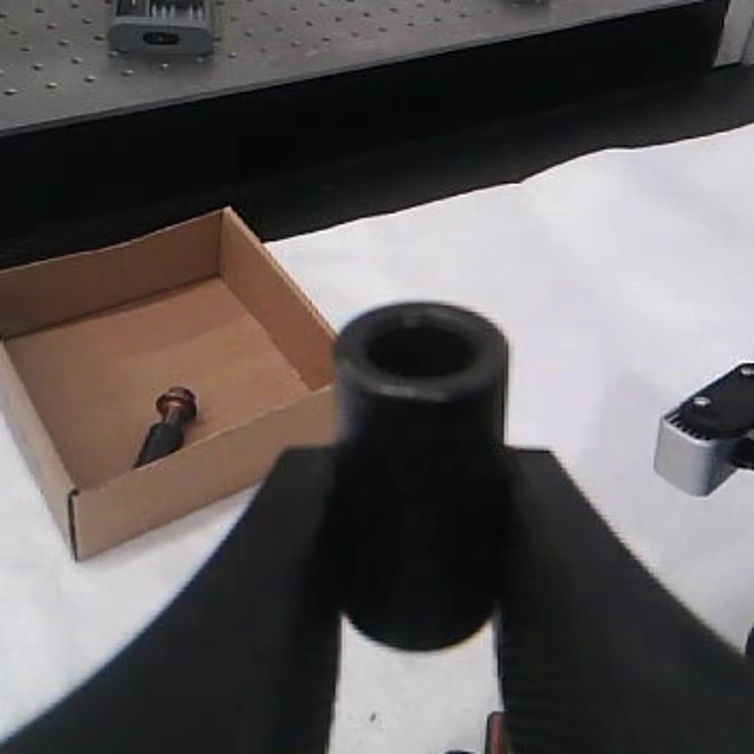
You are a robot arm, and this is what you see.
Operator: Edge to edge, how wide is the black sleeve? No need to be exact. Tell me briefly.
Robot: 2 cm or so.
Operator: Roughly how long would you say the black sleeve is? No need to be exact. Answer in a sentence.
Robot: I'd say 4 cm.
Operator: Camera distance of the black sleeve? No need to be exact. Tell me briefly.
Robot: Looks like 10 cm.
